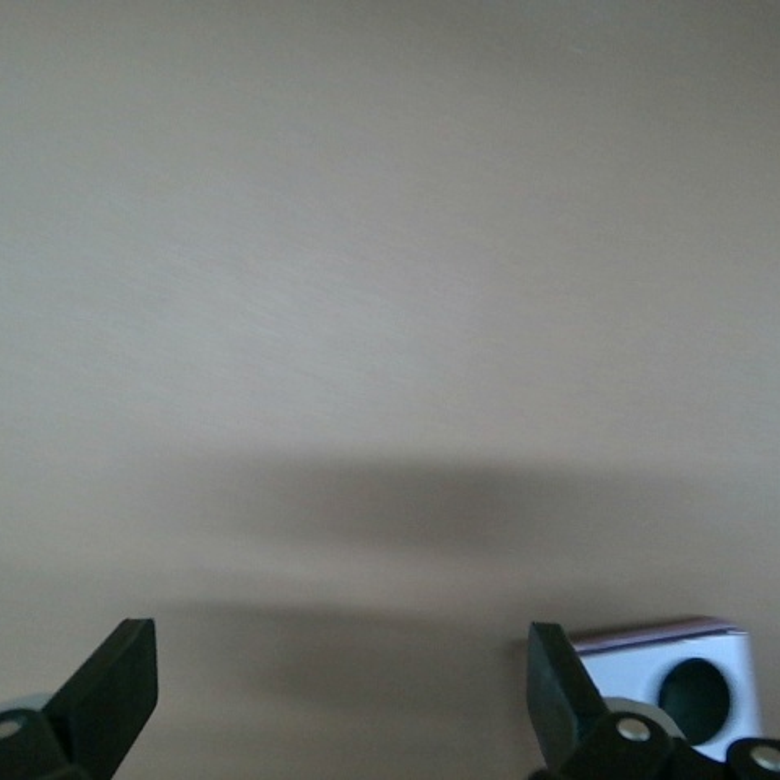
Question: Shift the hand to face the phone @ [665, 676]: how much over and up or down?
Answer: 0.116 m right, then 0.049 m down

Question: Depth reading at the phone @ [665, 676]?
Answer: 0.234 m

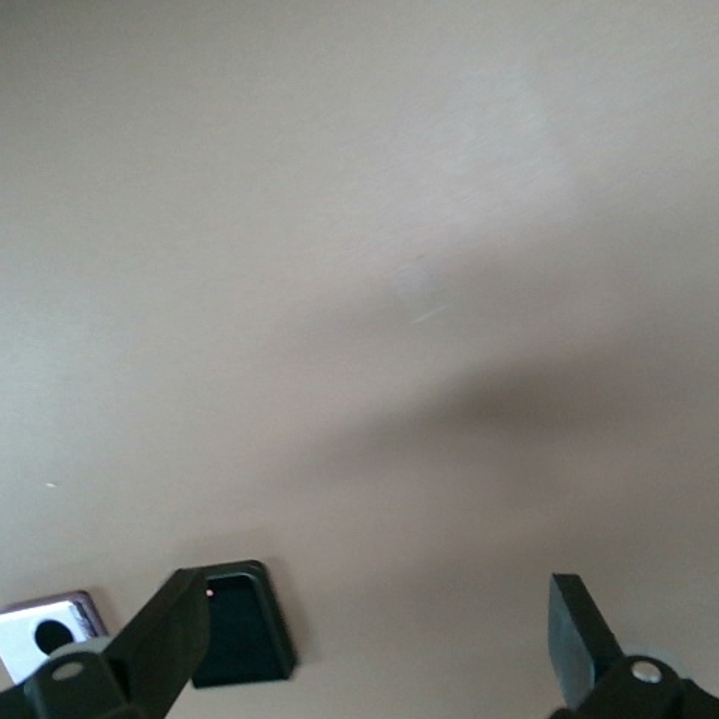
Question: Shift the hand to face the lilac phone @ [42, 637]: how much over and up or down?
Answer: 0.248 m left, then 0.144 m down

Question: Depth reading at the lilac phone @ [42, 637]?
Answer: 0.396 m

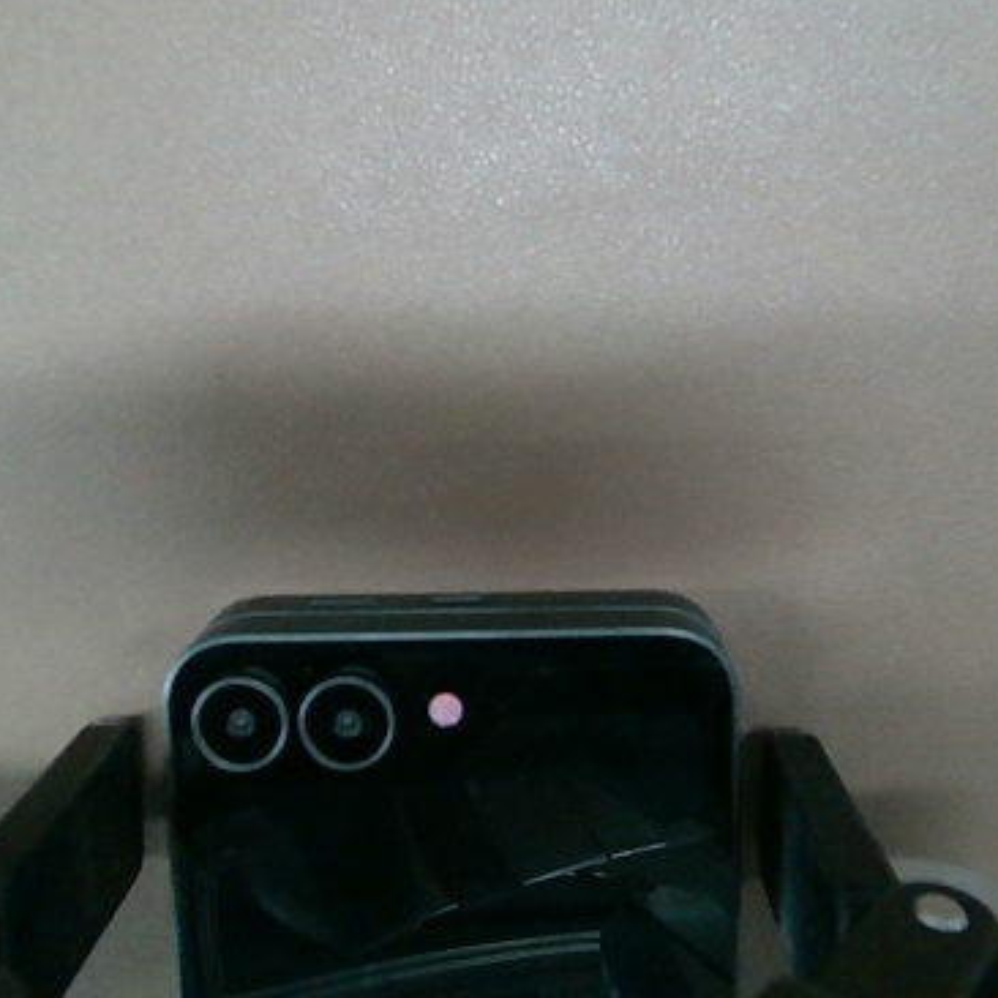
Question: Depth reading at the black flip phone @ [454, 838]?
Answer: 0.131 m

